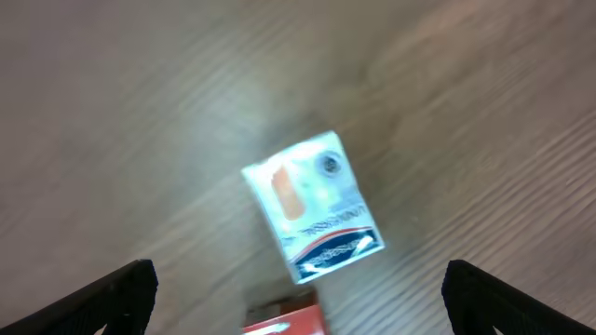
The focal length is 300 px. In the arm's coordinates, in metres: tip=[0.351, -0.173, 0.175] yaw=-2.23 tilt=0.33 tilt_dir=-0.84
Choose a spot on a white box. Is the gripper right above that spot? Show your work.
White box: pixel (312, 205)
Going straight down, the gripper lands at: (284, 190)
Gap right in the picture ≈ 0.022 m
Gap up in the picture ≈ -0.012 m
Picture right, in the arm's axes = (cos(yaw), sin(yaw)) = (cos(-2.23), sin(-2.23)) = (-0.612, -0.790)
Picture up, in the arm's axes = (-sin(yaw), cos(yaw)) = (0.790, -0.612)
Move = gap right × picture right + gap up × picture up = 0.022 × (-0.612, -0.790) + (-0.012) × (0.790, -0.612) = (-0.023, -0.010) m
New position = tip + move = (0.351, -0.173) + (-0.023, -0.010) = (0.328, -0.183) m
Length of the move = √((-0.023)² + (-0.010)²) = 0.025 m
Lined up (within 0.02 m)? 0.025 ≥ 0.02, so no
